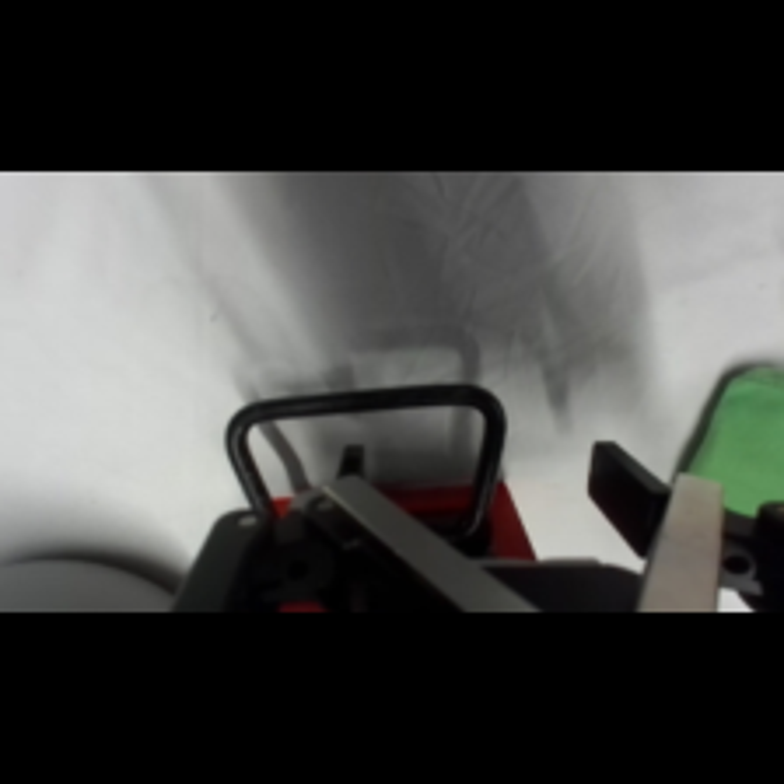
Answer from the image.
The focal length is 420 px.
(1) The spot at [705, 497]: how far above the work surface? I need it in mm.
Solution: Its height is 78 millimeters.
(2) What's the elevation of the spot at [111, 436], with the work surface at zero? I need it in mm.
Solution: It's 0 millimeters up.
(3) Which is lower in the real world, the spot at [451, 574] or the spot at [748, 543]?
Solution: The spot at [748, 543] is lower.
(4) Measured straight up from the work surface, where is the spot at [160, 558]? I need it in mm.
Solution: Its height is 0 millimeters.
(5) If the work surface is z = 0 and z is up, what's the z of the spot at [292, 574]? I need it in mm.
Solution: It's 89 millimeters up.
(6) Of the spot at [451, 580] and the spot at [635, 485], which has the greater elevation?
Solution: It's the spot at [451, 580].
